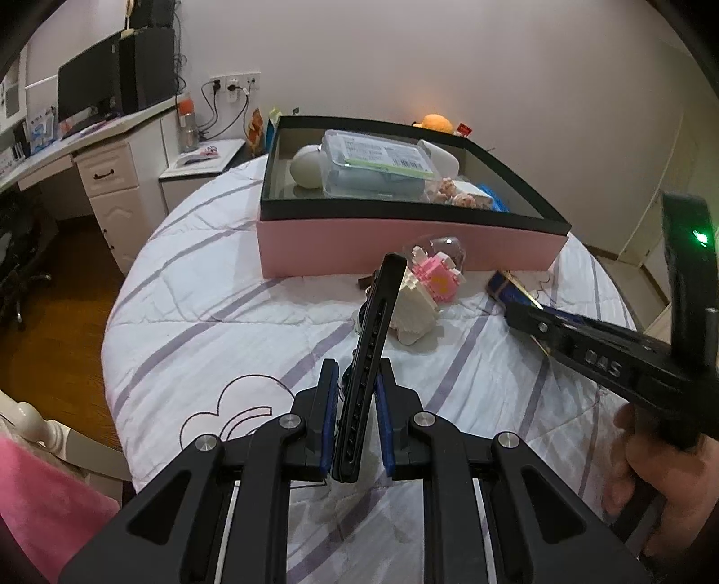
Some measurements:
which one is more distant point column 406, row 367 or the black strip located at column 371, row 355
point column 406, row 367
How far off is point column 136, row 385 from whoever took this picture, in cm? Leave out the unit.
11.4
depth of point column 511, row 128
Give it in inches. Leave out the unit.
46.1
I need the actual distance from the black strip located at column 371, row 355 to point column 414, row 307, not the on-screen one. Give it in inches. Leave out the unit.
2.1
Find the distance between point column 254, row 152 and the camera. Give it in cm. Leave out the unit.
104.1
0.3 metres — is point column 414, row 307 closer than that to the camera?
yes
